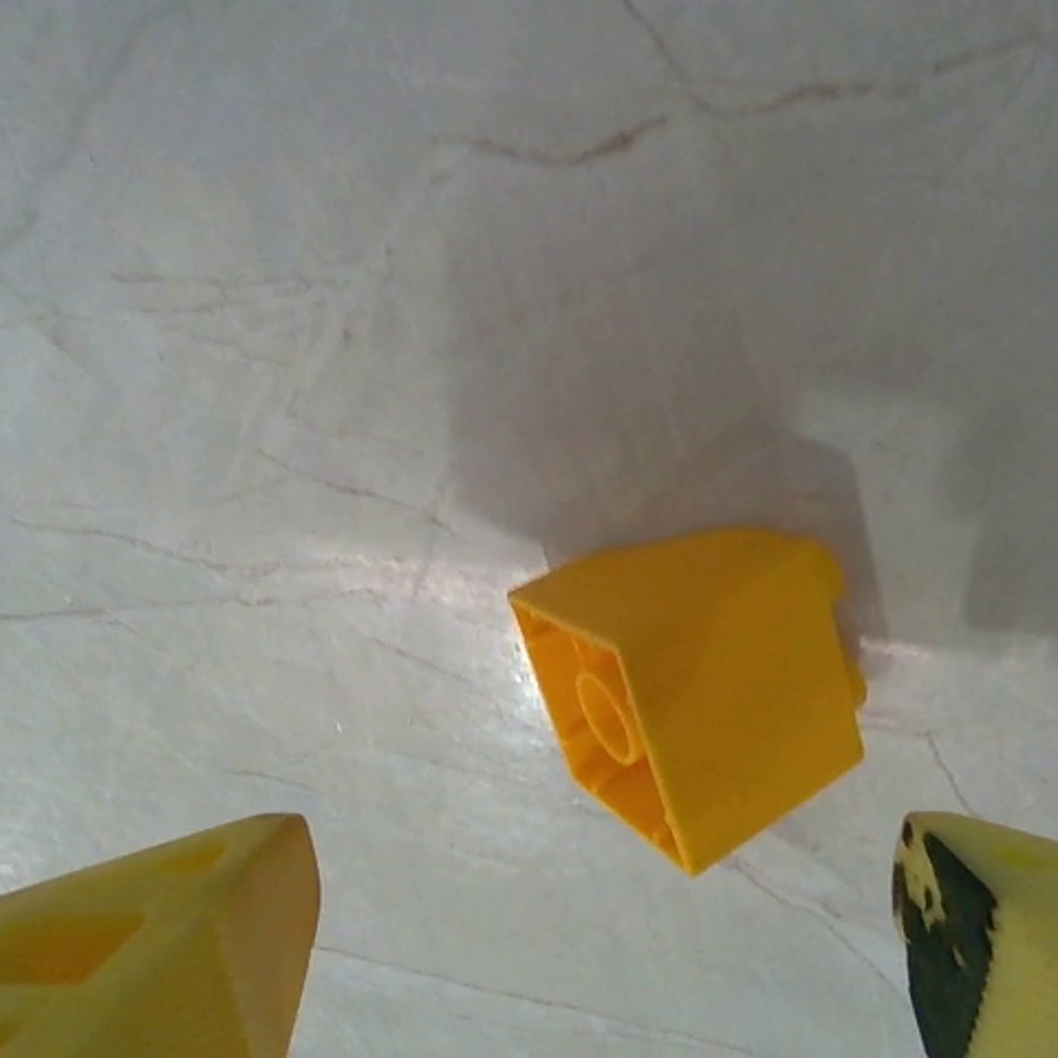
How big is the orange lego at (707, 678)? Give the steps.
Real size ≈ 3.8 cm
Edge pixels: (659, 543), (761, 829)
Size in the image = sqrt((761 - 659)^2 + (829 - 543)^2) = 304 px
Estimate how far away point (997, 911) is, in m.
0.07
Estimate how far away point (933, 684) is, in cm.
11.9
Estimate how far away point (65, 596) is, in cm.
14.8
